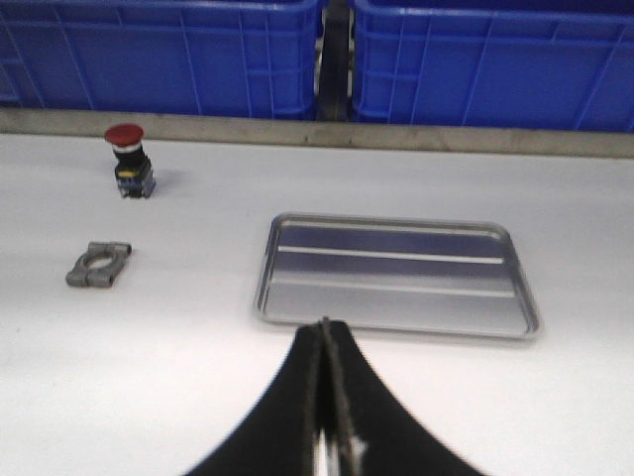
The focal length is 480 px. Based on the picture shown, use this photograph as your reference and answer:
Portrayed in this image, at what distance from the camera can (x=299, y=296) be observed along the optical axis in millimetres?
416

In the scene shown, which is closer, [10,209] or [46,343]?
[46,343]

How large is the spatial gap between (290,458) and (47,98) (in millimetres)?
647

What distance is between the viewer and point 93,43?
20.97 inches

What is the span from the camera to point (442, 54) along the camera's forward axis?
0.516 meters

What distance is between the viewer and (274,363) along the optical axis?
14.37 inches

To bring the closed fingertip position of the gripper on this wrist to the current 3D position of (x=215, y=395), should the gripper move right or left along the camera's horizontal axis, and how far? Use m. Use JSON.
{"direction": "left", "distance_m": 0.075}

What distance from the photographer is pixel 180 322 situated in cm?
39.4

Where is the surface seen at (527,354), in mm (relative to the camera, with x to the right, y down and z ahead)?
(159, 98, 377)

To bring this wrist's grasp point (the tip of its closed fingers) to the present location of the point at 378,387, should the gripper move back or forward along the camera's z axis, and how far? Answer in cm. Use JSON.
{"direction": "back", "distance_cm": 3.3}

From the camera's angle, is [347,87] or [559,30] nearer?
[559,30]

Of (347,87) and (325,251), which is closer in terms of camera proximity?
(325,251)

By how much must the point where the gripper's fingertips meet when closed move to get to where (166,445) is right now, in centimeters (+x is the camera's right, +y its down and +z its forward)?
(-10.0, 10.9, 19.8)

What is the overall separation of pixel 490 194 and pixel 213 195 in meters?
0.303

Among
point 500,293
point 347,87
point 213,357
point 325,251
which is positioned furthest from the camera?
point 347,87

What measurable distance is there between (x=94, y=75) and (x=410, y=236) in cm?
40.3

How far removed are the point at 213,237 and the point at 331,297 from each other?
13.9cm

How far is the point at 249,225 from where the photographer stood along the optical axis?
48.9 centimetres

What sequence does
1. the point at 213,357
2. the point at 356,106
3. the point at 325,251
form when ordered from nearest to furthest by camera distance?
the point at 213,357
the point at 325,251
the point at 356,106

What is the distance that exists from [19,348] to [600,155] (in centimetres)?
63.0

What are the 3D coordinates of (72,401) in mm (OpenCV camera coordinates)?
(-171, 120, 339)

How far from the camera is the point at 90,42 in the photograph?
0.532 m

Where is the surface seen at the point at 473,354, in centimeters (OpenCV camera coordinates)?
(11.7, 9.8, 37.5)

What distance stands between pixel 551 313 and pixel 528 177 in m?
0.207

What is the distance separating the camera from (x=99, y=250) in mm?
445

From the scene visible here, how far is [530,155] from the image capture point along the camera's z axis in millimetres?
596

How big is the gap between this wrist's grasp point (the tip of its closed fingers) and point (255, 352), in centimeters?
26.8
